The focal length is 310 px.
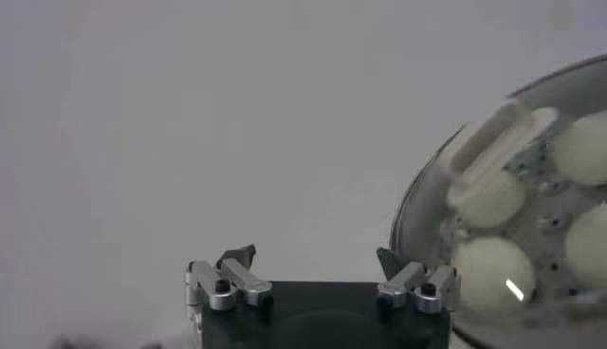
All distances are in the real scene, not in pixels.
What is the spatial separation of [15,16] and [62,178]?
0.296 m

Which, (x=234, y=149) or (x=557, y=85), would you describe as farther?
(x=234, y=149)

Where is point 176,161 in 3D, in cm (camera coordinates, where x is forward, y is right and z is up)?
(62.9, -25.9, 2.8)

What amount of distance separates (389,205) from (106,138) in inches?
23.21

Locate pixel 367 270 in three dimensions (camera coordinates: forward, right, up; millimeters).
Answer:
(707, 142, -215)

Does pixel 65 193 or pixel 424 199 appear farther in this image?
pixel 65 193

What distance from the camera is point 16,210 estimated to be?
0.630 m

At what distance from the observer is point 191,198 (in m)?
0.650

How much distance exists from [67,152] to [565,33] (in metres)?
0.979

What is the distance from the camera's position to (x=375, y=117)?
0.620 metres

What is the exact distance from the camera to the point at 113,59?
58.2cm

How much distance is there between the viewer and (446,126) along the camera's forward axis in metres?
0.622

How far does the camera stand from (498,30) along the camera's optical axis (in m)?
0.572

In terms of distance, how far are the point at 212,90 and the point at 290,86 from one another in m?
0.150

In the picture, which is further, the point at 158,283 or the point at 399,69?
the point at 158,283

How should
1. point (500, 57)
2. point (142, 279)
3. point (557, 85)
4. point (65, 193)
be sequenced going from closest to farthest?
point (557, 85)
point (500, 57)
point (65, 193)
point (142, 279)

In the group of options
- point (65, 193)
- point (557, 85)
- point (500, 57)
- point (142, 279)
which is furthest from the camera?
point (142, 279)

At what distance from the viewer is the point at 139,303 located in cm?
71.0

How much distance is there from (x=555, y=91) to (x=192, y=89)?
56.1 cm

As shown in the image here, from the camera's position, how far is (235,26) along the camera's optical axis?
578 mm

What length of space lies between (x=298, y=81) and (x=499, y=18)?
0.387m

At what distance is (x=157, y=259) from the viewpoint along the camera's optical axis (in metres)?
0.683

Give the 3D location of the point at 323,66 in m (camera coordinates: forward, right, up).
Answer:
(0.593, 0.036, 0.207)
